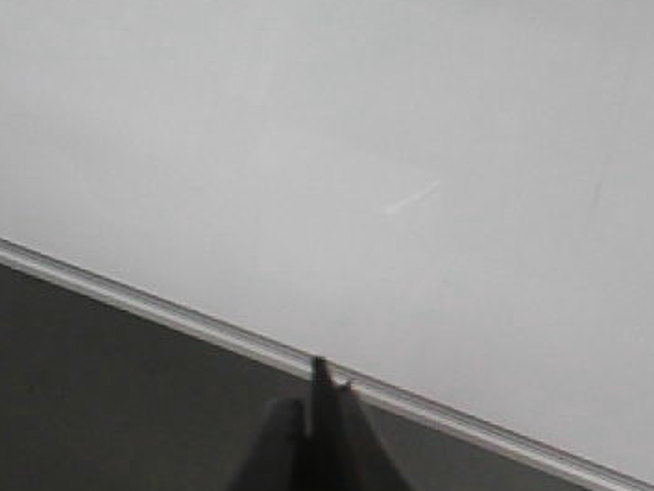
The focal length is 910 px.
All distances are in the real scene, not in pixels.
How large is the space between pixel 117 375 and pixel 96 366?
3.1 cm

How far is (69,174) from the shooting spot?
0.471 metres

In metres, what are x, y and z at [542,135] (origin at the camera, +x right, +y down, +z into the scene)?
(0.090, -0.046, 0.382)

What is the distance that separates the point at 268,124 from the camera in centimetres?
41.9

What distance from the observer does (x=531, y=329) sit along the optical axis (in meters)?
0.437

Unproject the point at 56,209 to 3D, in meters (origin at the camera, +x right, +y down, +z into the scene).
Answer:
(-0.146, -0.019, 0.488)

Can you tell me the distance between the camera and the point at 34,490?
3.724 ft

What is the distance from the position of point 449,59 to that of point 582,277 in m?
0.117

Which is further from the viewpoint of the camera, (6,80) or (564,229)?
(6,80)

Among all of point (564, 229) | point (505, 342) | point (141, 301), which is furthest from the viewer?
point (141, 301)

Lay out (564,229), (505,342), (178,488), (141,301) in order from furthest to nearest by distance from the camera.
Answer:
(178,488)
(141,301)
(505,342)
(564,229)

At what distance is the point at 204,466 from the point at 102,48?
814mm

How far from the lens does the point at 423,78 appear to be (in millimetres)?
384

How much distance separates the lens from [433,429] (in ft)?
1.586

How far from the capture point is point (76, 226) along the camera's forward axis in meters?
0.491

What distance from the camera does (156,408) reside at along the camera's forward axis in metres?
1.173

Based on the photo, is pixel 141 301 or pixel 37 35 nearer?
pixel 37 35

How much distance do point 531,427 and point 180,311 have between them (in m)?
0.195

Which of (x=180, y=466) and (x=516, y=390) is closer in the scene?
(x=516, y=390)

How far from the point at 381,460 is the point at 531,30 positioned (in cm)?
29.5

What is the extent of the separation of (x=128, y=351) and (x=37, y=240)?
2.345ft

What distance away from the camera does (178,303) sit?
1.641 ft

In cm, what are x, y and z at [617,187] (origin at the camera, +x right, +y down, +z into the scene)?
(12.1, -2.4, 38.5)
